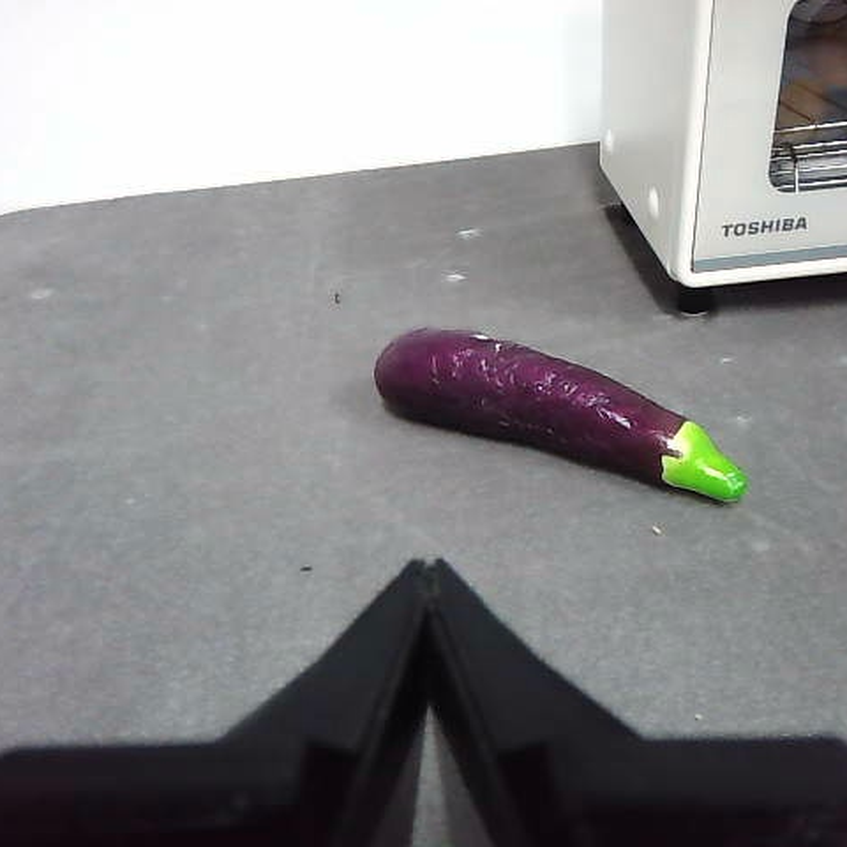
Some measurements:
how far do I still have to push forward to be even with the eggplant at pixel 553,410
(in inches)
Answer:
8.1 in
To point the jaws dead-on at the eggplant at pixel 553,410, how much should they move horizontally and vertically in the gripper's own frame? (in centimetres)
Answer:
Right 5.1 cm / down 3.9 cm
